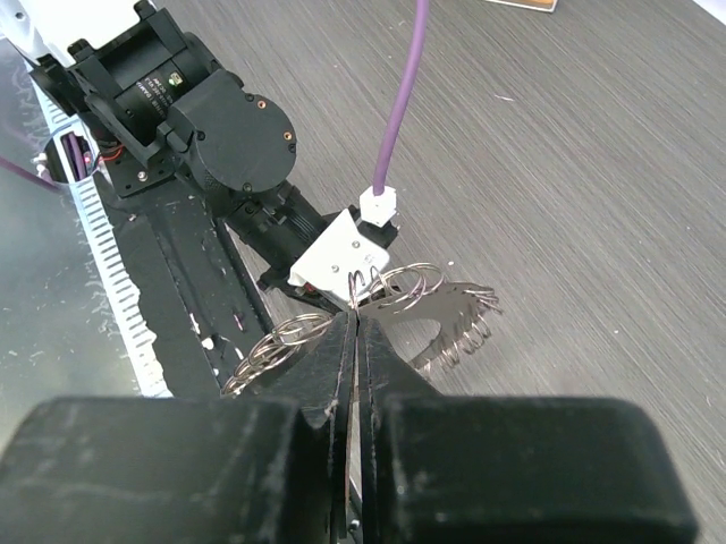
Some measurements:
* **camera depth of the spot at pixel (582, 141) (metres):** 0.520
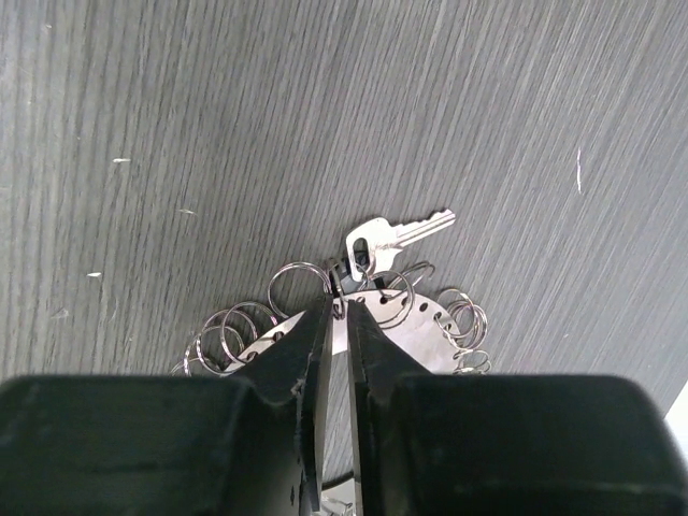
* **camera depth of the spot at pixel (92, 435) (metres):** 0.031
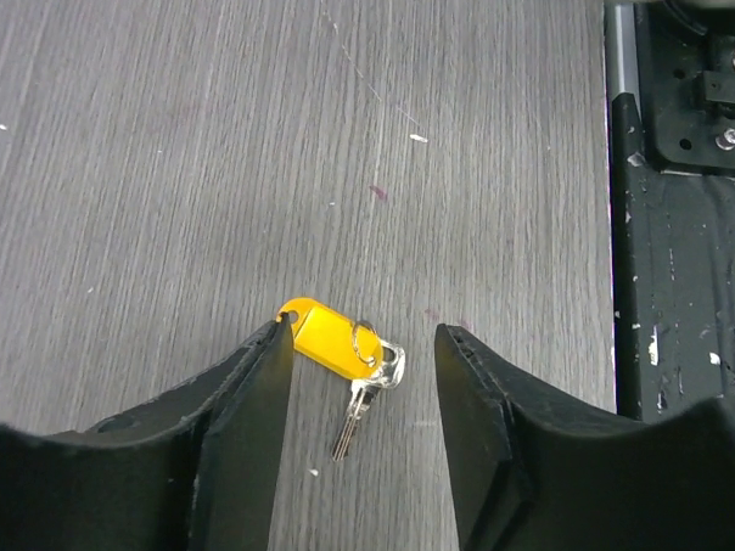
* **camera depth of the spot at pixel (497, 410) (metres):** 0.079
